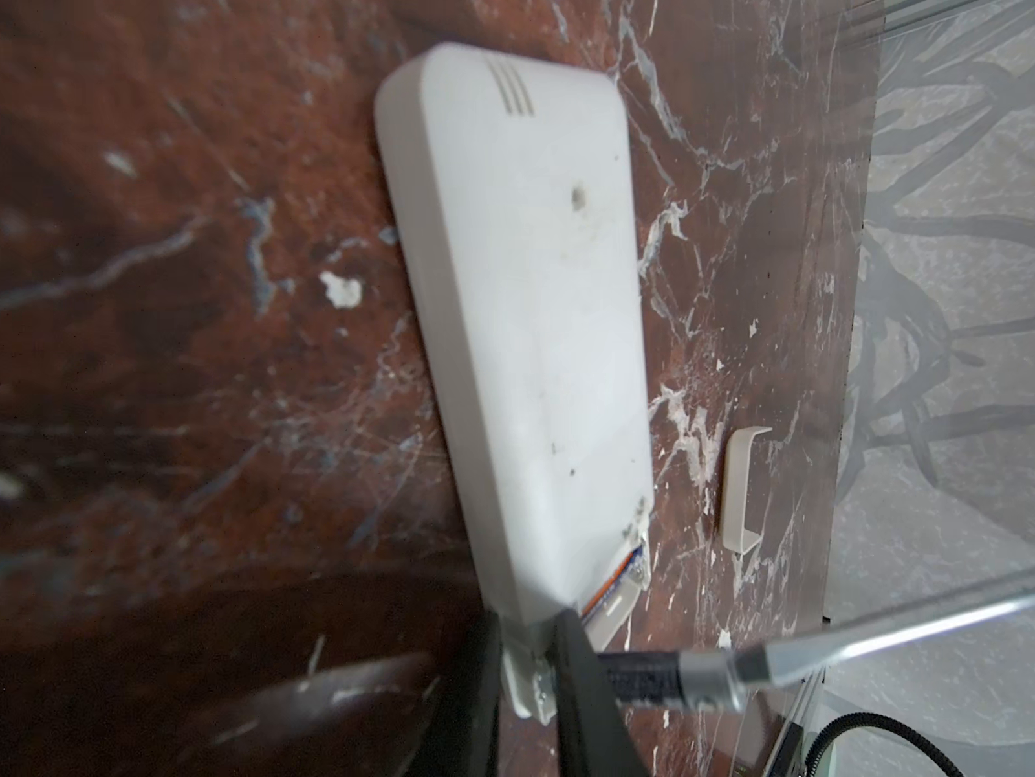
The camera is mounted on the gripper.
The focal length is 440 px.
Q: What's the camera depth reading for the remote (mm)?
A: 72 millimetres
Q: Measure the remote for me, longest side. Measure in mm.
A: 116 millimetres
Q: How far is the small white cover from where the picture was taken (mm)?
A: 206 millimetres
